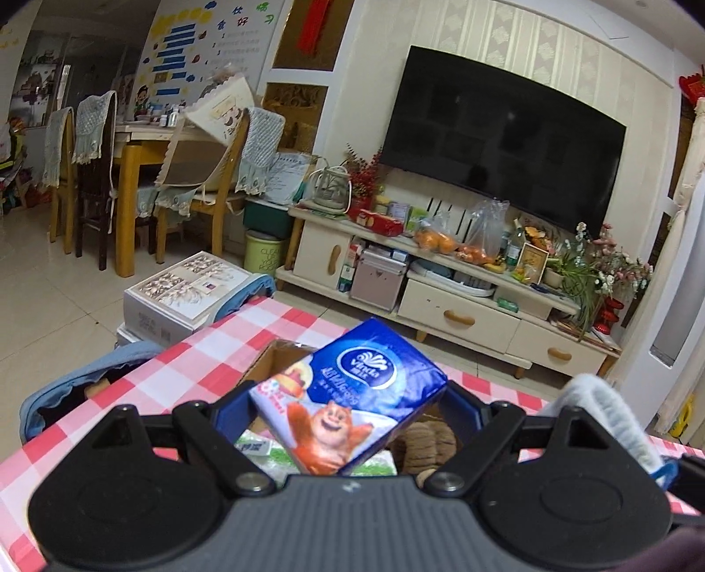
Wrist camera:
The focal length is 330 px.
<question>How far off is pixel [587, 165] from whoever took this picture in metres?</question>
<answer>Approximately 1.12 m.</answer>
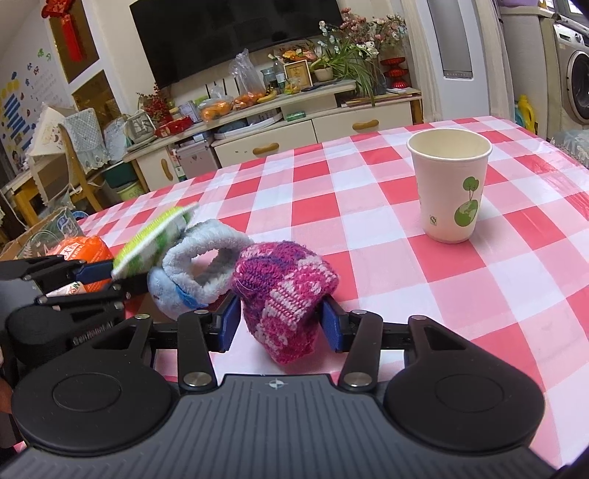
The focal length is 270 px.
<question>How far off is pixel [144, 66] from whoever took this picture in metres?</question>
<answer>Approximately 1.33 m.</answer>
